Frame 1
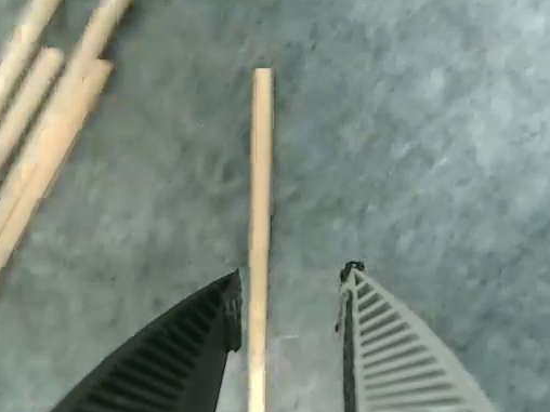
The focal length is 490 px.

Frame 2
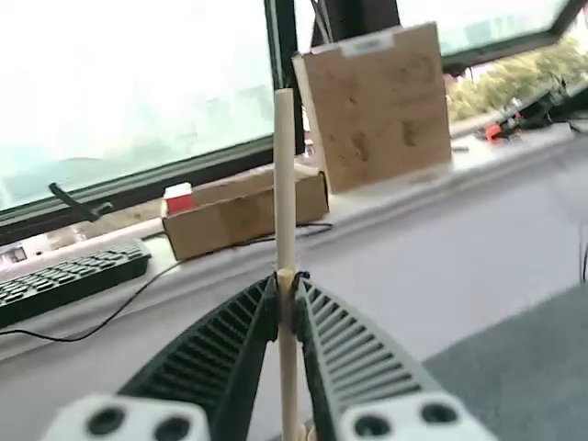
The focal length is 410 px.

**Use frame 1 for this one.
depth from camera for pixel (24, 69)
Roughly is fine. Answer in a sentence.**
I'd estimate 148 mm.

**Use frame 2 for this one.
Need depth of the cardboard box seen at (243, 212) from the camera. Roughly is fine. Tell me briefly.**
Looks like 462 mm.

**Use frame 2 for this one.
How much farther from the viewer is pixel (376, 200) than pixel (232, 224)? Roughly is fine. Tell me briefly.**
About 91 mm further away.

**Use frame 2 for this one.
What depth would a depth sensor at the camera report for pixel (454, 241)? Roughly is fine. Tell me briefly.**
Approximately 601 mm.

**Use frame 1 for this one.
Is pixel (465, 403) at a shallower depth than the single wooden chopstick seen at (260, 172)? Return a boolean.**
True

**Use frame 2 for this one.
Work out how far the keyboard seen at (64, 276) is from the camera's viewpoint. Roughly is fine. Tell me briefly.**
About 453 mm.

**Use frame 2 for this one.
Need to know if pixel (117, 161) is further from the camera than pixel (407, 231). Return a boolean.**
True

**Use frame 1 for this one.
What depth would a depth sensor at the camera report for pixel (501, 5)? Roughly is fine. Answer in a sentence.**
The depth is 139 mm.

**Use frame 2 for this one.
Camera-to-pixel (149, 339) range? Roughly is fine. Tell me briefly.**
Approximately 470 mm.

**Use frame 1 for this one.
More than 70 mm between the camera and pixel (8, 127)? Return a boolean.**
True

